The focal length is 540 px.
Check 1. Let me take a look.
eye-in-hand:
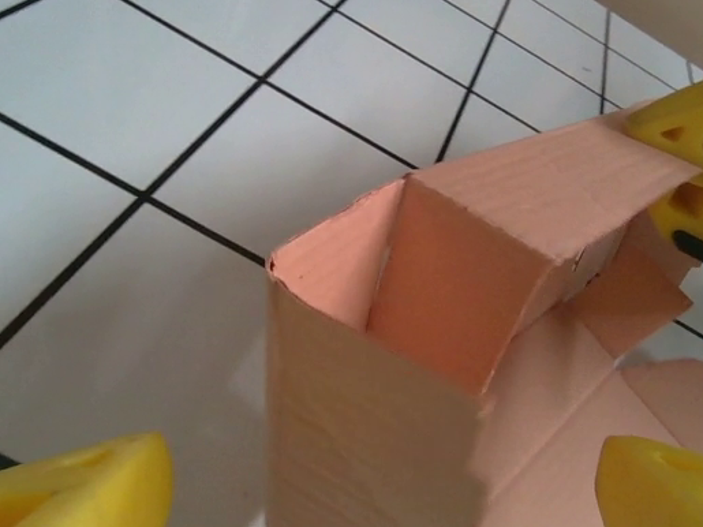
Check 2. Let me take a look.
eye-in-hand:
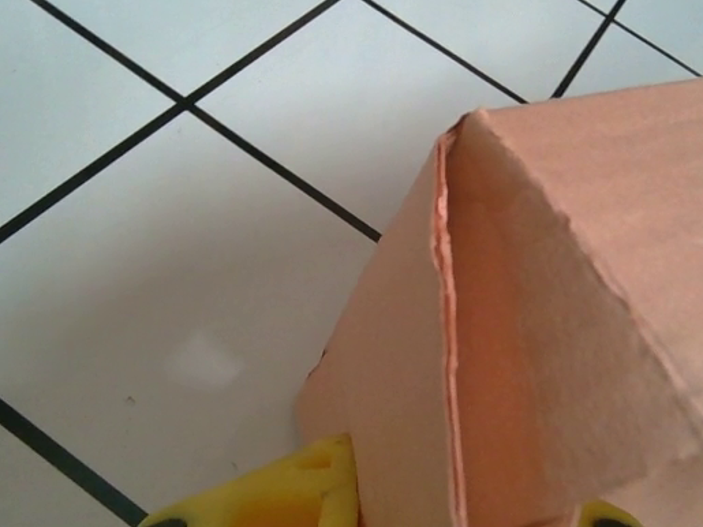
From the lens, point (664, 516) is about 5.8 inches away.
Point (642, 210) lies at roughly 2.5 inches from the camera.
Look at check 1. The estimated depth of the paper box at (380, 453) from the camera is 3.5 inches.
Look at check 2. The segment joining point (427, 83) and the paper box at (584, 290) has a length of 6.8 inches.
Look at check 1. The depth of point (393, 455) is 3.4 inches.
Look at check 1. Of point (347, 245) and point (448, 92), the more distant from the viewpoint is point (448, 92).
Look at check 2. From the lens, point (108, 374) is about 5.3 inches away.
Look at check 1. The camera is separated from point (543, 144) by 5.5 inches.
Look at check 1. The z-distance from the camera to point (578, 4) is 20.3 inches.
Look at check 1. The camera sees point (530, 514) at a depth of 7.6 inches.
